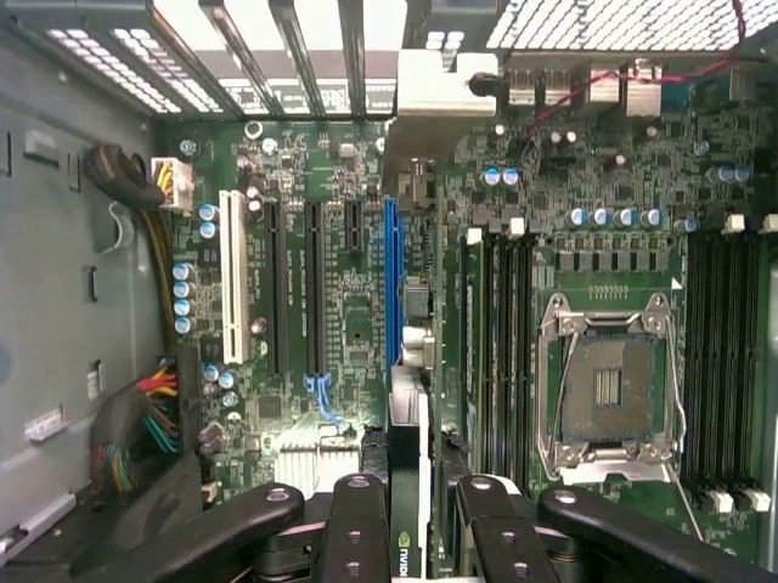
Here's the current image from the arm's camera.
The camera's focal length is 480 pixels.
Question: Which direction, left or right, would a camera pan that heads toward the CPU socket?
Answer: right

Question: Poking the CPU socket so it moves toward the image's vertical centre line: left or right side?
Answer: right

